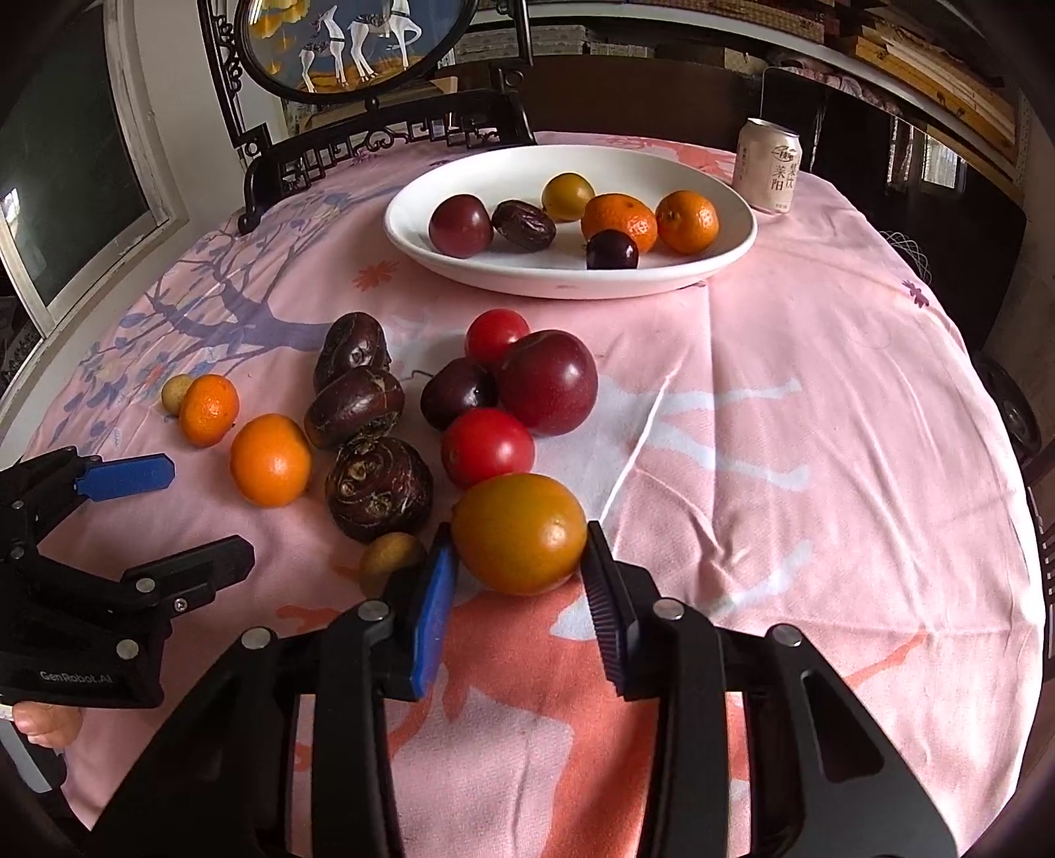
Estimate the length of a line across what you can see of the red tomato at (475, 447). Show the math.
Physical size ≈ 3.0 cm
Edges: (441, 457), (528, 432)
Size in the image = √((528 − 441)² + (457 − 432)²) = 91 px
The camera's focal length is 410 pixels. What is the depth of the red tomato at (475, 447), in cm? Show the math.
Distance from the camera = focal length × physical size ÷ size in the image = 410 × 3.0 ÷ 91 = 13.5 cm
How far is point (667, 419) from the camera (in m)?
0.157
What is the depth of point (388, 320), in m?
0.214
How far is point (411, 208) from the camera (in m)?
0.261
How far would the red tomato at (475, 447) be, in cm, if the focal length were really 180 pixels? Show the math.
Distance from the camera = focal length × physical size ÷ size in the image = 180 × 3.0 ÷ 91 = 5.9 cm
